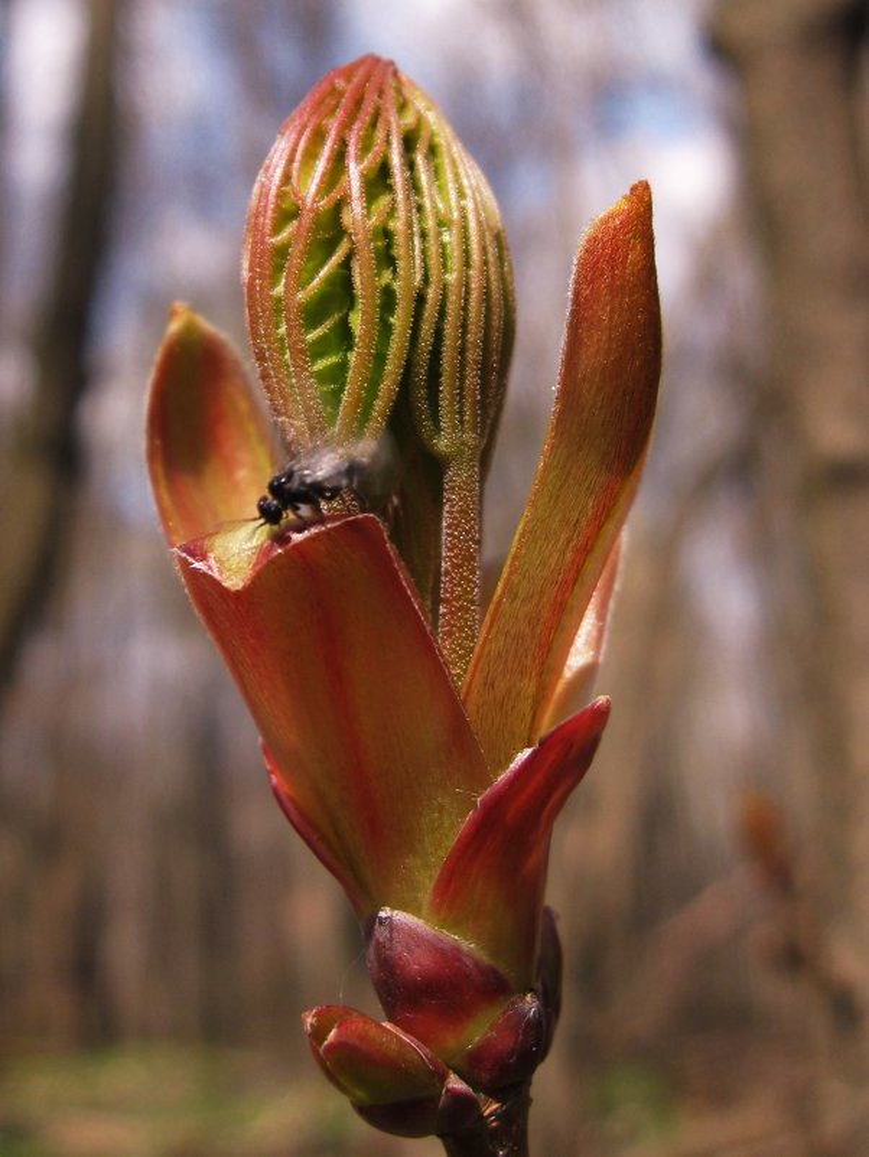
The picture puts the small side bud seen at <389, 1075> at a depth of 66 mm.
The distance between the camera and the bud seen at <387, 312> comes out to 72 mm.
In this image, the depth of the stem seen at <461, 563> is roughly 72 mm.
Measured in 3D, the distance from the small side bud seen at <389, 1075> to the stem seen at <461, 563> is 19 mm.
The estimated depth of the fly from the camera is 69 mm.
